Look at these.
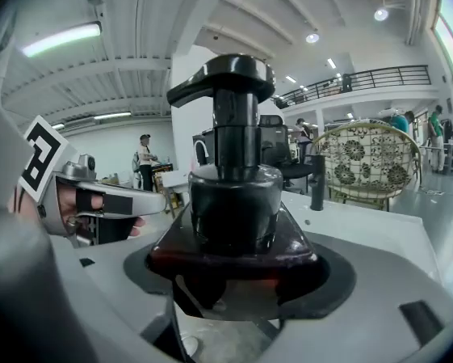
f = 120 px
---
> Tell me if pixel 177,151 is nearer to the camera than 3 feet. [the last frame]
no
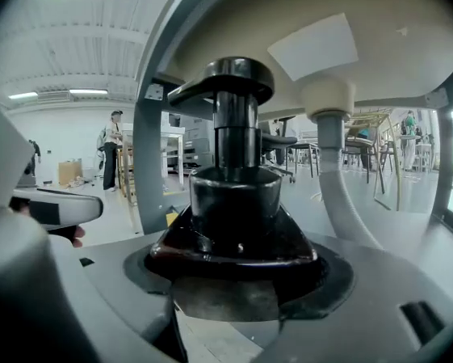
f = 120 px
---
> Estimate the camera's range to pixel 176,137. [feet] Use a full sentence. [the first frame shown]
Looking through the camera, pixel 176,137 is about 5.2 feet away.
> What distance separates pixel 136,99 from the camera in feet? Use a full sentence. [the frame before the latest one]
Pixel 136,99 has a depth from the camera of 8.4 feet.
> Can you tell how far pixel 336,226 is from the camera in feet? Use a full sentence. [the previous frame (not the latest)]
The distance between the camera and pixel 336,226 comes out to 0.8 feet.
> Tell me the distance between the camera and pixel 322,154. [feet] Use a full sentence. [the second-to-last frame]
The z-distance from the camera to pixel 322,154 is 1.4 feet.
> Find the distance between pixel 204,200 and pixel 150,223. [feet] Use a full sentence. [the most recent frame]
Going straight from pixel 204,200 to pixel 150,223 covers 0.9 feet.
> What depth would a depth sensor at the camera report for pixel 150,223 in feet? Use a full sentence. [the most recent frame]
The camera sees pixel 150,223 at a depth of 0.9 feet.
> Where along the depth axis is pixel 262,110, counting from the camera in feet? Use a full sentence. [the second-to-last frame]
Pixel 262,110 is at a depth of 10.6 feet.
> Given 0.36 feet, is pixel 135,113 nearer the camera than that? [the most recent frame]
no
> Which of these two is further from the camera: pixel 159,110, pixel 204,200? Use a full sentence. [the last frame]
Comparing pixel 159,110 with pixel 204,200, the object at greater depth is pixel 159,110.
